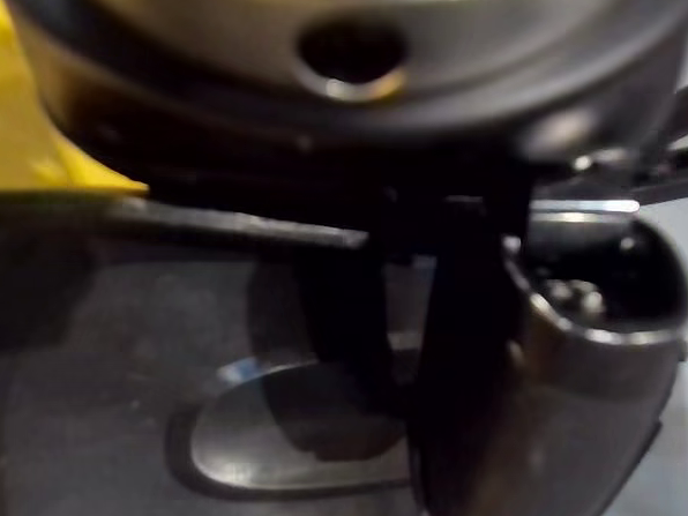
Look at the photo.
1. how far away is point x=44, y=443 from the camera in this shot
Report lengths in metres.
The camera is 0.072 metres from point x=44, y=443.
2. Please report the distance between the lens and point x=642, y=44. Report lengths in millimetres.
63 millimetres or so.
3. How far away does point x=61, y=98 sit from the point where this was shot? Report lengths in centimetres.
Point x=61, y=98 sits about 4.8 centimetres away.
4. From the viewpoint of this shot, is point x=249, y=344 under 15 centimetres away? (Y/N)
Y
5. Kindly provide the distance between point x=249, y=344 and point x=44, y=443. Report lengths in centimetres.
The distance is about 4.5 centimetres.
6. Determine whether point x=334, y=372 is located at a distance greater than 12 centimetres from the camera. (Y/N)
N
